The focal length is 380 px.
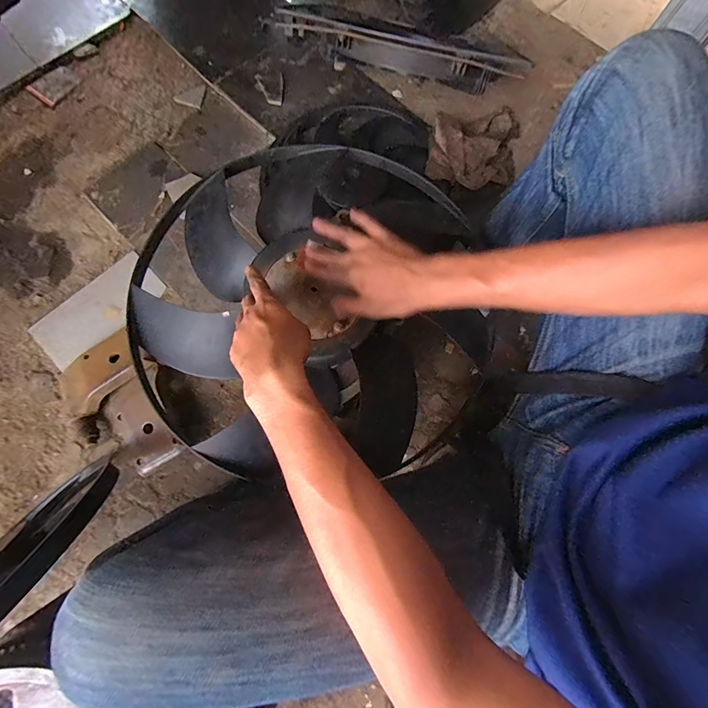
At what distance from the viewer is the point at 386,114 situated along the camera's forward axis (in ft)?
2.816

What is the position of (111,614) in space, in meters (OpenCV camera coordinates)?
(-0.144, 0.154, 0.222)

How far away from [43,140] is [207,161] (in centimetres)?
38.6

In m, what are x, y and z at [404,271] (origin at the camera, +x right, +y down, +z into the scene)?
(0.053, -0.086, 0.393)

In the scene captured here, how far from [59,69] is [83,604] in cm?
121.7

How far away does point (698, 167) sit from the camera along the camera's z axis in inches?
13.08

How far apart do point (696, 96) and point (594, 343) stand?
0.227 meters

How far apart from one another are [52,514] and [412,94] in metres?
1.111

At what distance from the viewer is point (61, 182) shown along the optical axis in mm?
847

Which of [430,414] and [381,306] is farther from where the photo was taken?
[430,414]

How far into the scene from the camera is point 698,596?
194 mm

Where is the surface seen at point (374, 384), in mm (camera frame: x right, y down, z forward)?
(27, 40, 494)

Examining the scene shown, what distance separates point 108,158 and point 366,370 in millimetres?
825

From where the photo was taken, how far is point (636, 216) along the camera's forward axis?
0.362m

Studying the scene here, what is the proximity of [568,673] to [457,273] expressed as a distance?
333mm

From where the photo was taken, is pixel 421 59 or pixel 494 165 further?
pixel 494 165

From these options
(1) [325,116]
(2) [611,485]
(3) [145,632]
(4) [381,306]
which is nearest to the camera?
(3) [145,632]

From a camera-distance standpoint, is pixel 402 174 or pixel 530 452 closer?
pixel 530 452

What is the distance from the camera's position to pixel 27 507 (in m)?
0.684

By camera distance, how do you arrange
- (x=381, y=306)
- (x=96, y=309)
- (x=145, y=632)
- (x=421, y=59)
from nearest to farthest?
(x=145, y=632), (x=381, y=306), (x=421, y=59), (x=96, y=309)

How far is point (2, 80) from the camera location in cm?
89.6

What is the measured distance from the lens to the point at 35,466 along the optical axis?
0.700 m

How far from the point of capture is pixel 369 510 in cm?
25.8
